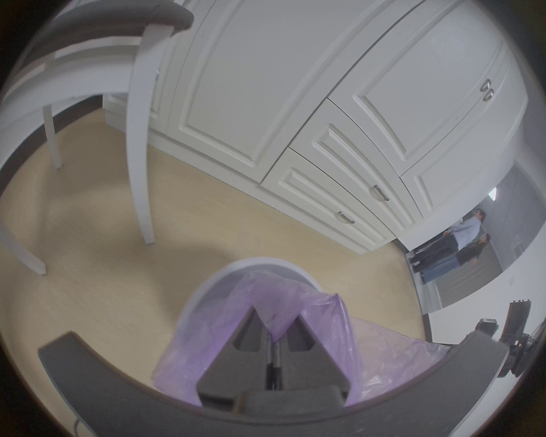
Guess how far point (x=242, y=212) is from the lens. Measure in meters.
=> about 0.544 meters
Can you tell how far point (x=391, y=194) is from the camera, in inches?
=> about 19.6 inches
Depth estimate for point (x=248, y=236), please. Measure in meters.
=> about 0.499 meters
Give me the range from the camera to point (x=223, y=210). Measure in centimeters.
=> about 50.1 centimeters
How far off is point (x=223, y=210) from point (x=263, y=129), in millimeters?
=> about 297 millimeters
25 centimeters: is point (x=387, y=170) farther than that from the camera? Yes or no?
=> yes
